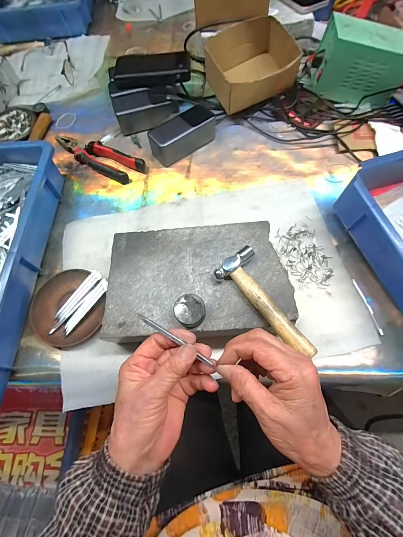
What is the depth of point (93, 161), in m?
0.505
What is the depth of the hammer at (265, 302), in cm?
32.0
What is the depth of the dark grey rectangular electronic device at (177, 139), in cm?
50.5
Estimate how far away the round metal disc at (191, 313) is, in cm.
32.0
